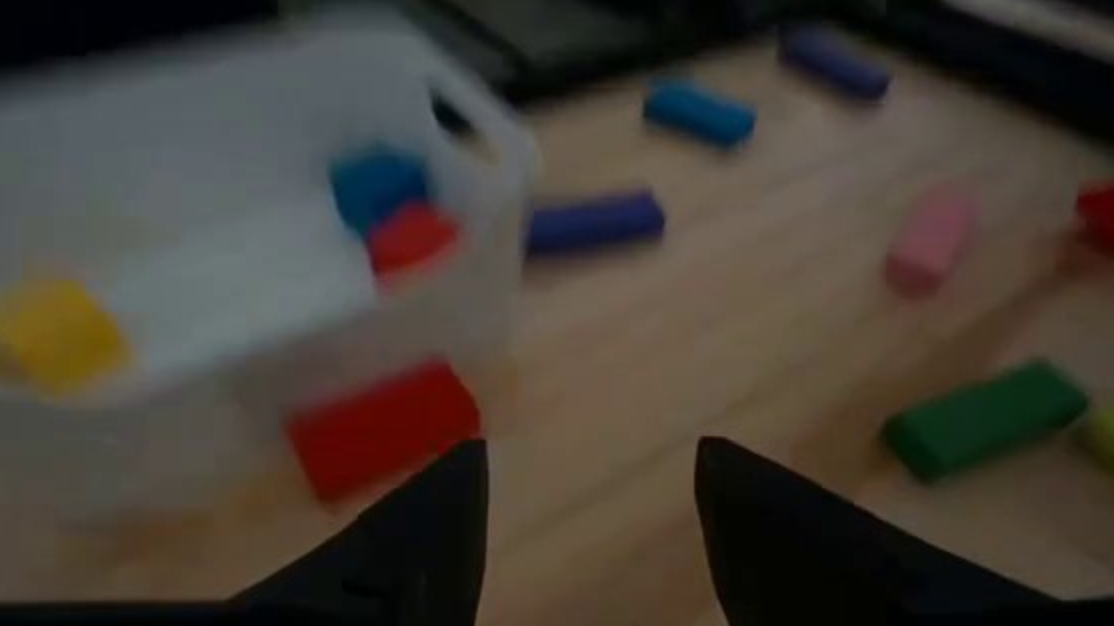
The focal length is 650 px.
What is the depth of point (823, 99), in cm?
41.5
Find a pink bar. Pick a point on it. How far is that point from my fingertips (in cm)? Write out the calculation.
Where the fingertips would meet: pixel (598, 471), depth ≈ 11.0 cm
Pink bar: pixel (931, 237), depth ≈ 29.9 cm
Ahead = object depth - fingertip depth = 29.9 - 11.0 = 18.9 cm
Right of the fingertips ≈ 17.3 cm
Down from the fingertips ≈ -7.5 cm
Distance = √(ahead² + right² + down²) = √(18.9² + 17.3² + (-7.5)²) = 26.7 cm
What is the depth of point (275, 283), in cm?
28.5
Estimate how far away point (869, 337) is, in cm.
27.6
